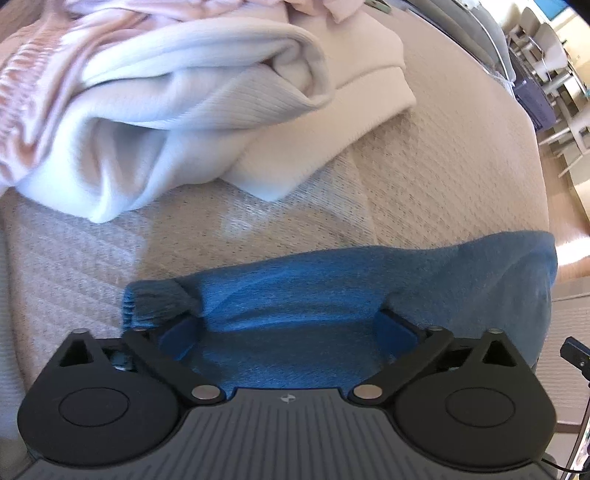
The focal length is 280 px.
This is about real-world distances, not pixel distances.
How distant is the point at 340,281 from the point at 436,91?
241mm

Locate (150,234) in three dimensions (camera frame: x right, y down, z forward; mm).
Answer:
(-77, -9, 141)

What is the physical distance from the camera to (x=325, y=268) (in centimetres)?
13.3

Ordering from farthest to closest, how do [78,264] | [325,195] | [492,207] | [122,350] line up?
[492,207]
[325,195]
[78,264]
[122,350]

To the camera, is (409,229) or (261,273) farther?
(409,229)

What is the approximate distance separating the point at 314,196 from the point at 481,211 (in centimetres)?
16.8

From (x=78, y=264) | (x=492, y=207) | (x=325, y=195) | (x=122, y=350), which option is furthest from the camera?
(x=492, y=207)

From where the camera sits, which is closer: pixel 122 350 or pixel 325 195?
pixel 122 350

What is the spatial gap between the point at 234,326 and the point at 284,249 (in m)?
0.052

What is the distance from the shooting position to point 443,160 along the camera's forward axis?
20.4 centimetres

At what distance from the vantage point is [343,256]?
0.440 ft

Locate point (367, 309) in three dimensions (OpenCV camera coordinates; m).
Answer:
(0.042, 0.031, 0.137)

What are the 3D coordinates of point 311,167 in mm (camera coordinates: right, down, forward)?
(14, -49, 159)

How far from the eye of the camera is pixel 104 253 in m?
0.130

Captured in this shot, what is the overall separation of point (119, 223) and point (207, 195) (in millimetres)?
55

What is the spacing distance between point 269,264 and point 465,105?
0.976 ft

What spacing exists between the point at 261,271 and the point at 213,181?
0.212 ft

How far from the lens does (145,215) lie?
14.2 cm

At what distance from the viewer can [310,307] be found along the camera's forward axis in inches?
5.24

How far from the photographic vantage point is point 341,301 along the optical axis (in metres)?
0.134

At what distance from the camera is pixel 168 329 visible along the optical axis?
99mm

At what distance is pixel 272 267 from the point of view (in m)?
0.132
